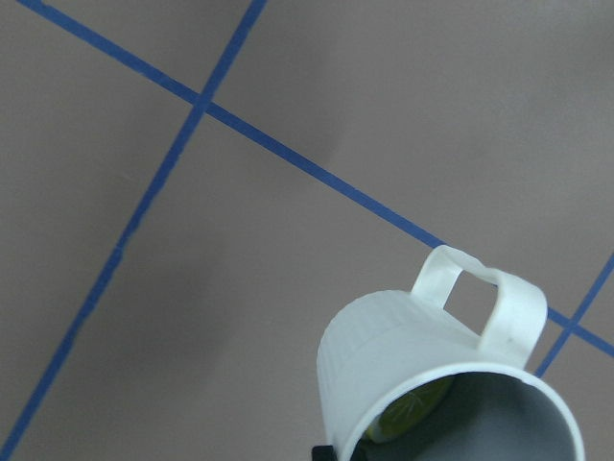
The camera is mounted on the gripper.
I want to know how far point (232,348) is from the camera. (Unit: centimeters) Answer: Somewhere near 38.9 cm.
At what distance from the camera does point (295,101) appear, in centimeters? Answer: Looks like 35.9 cm.
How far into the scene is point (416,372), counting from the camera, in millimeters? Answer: 146 mm from the camera.
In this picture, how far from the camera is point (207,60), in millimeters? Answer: Maybe 346 mm.
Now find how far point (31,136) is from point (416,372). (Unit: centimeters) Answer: approx 33.6 cm
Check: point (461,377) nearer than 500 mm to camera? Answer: yes
